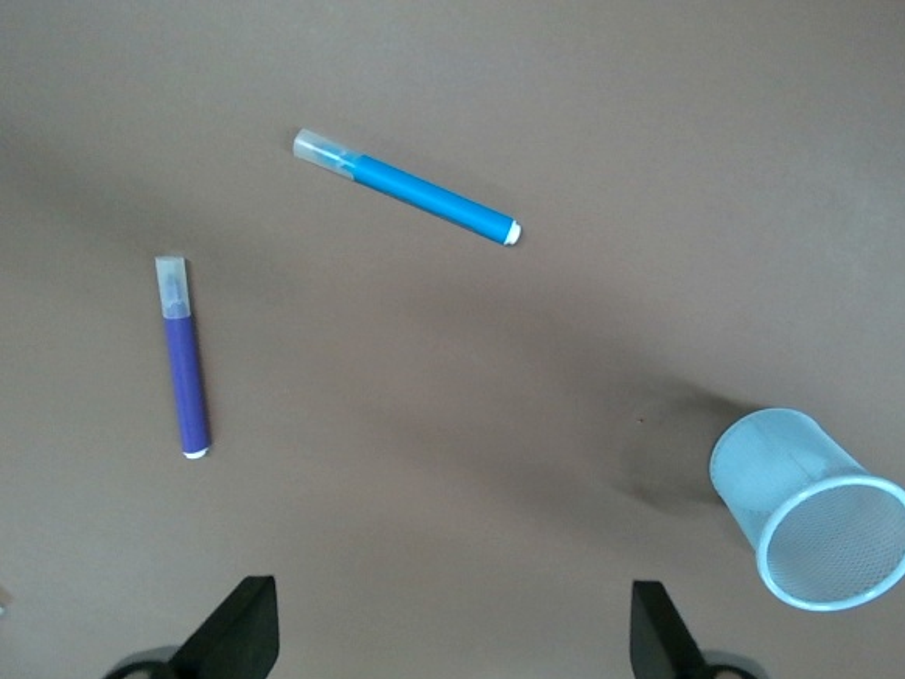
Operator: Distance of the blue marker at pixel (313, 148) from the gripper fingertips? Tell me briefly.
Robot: Approximately 26.9 cm.
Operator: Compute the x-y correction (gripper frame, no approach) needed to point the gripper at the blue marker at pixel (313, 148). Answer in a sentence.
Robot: The gripper should go 9.2 cm left and 16.5 cm up.
